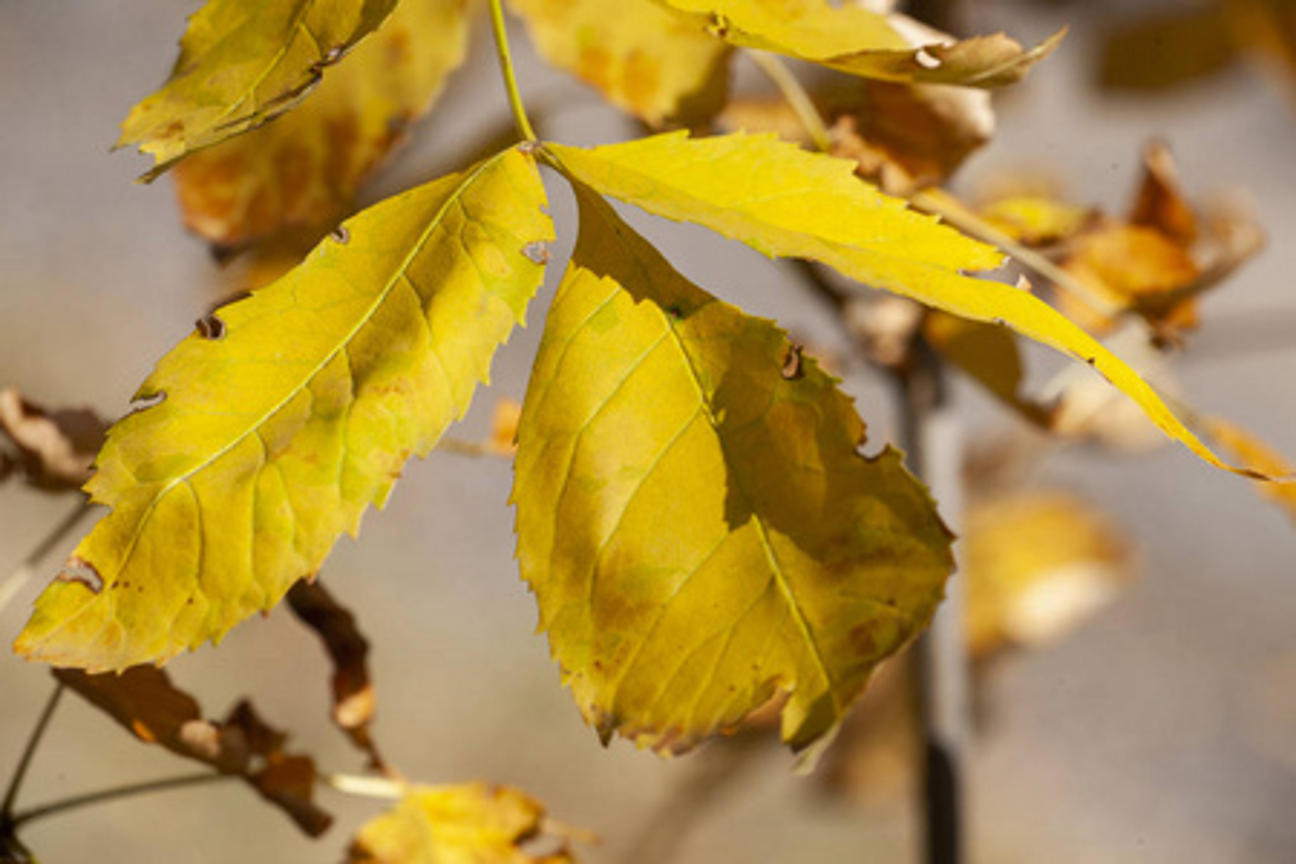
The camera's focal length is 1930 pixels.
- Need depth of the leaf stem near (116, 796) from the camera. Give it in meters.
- 0.304 m
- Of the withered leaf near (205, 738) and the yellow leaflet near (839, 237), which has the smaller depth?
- The yellow leaflet
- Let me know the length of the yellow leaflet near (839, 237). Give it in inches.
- 3.4 in
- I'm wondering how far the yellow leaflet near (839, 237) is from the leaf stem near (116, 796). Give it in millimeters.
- 159 mm
